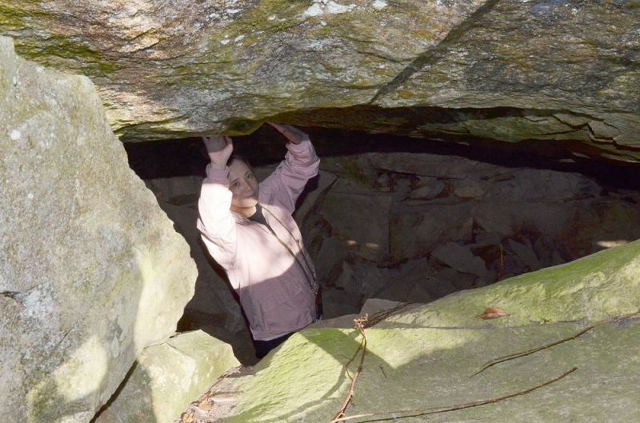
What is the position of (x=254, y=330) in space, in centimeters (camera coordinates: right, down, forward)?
(-30, 55, 311)

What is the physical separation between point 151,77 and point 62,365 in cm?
79

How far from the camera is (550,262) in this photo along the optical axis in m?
5.04

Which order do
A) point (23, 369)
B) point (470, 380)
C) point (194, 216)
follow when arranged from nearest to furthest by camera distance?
1. point (23, 369)
2. point (470, 380)
3. point (194, 216)

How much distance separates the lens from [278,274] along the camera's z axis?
309cm

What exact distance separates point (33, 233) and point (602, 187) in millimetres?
4498

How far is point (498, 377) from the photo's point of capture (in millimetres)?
1812

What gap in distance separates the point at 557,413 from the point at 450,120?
216 centimetres

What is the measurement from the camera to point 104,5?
1.51m

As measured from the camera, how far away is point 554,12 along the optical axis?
1.84 m

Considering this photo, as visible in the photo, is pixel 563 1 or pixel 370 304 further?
pixel 370 304

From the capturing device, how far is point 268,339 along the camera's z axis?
309 centimetres

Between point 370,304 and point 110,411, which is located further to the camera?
point 370,304

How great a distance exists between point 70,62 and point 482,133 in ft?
7.71

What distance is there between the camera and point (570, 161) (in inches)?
186

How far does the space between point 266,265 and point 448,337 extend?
4.01 feet

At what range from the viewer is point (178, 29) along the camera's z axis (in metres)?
1.67

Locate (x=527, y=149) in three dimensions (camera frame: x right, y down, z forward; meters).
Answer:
(1.30, -0.39, 4.22)

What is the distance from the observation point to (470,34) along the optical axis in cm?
193

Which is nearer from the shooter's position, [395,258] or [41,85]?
[41,85]

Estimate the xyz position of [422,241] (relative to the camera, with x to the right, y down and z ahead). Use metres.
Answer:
(0.81, 0.23, 5.30)

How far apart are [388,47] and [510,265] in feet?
11.3

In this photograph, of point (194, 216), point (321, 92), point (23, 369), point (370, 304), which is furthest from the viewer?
point (194, 216)
